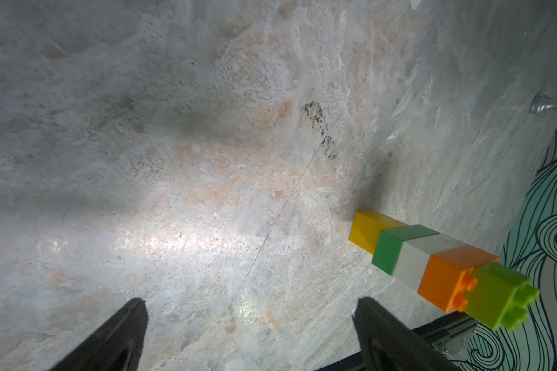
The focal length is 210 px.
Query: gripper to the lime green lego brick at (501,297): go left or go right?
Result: right
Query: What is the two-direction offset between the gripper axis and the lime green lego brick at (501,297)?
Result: Move the gripper 16.2 centimetres to the right and 3.5 centimetres down.
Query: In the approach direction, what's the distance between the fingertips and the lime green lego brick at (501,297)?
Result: Looks like 3.0 centimetres.
